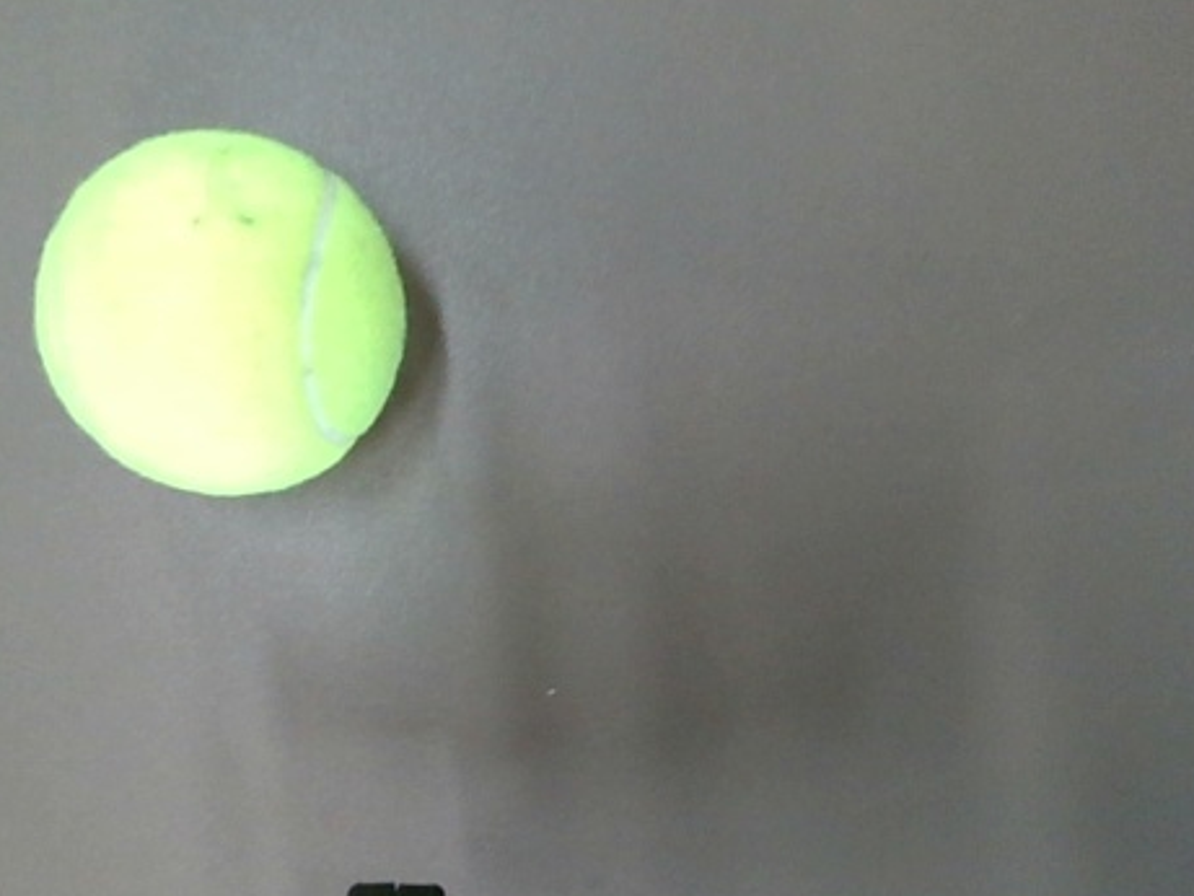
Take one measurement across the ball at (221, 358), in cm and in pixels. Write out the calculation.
True span ≈ 6.5 cm
Endpoints: (221, 130), (221, 495)
Span in pixels = 495 - 130 = 365 px
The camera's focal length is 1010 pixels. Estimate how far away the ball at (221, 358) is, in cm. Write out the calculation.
Depth = focal length * true span / span in pixels = 1010 * 6.5 / 365 = 18.0 cm
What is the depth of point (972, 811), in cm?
22.9
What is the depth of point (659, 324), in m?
0.22
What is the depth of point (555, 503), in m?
0.23
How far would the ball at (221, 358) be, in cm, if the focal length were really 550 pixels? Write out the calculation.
Depth = focal length * true span / span in pixels = 550 * 6.5 / 365 = 9.8 cm
